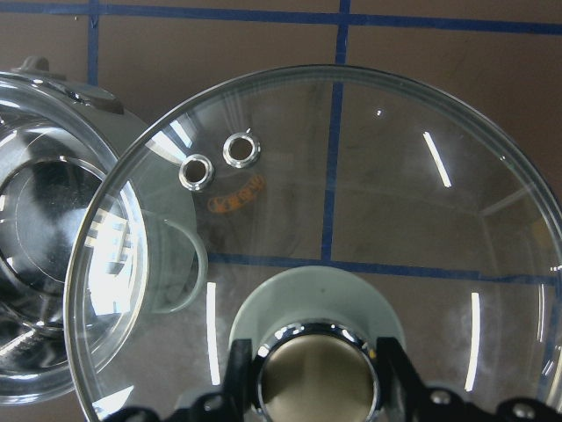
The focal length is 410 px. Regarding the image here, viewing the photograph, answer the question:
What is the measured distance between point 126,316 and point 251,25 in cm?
28.9

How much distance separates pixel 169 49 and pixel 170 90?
1.51 inches

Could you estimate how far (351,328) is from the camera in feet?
0.45

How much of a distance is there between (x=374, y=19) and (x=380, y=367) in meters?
0.34

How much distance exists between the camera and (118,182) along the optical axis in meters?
0.21

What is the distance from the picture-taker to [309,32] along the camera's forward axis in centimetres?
38.5

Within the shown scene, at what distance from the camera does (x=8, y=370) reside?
321mm

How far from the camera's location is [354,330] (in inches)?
5.34

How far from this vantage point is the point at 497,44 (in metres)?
0.38

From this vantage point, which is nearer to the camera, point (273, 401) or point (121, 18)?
point (273, 401)

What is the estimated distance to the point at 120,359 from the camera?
22.3cm

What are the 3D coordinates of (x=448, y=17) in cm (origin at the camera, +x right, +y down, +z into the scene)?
(15.1, -17.8, 37.8)

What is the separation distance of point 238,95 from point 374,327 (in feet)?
0.42

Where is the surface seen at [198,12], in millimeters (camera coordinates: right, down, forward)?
(-85, -187, 388)

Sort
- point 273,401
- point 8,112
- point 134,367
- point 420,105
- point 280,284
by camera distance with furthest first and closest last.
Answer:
point 8,112 → point 134,367 → point 420,105 → point 280,284 → point 273,401

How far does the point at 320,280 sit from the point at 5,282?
0.35 metres

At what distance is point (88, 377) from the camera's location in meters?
0.21

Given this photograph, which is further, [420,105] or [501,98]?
[501,98]

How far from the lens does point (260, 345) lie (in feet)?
0.46

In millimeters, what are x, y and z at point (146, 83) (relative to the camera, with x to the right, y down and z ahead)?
(-137, -123, 398)

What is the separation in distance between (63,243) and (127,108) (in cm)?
14.3

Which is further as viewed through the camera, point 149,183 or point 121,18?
point 121,18

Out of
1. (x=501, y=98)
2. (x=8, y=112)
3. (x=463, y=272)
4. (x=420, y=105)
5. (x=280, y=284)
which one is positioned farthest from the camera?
(x=501, y=98)
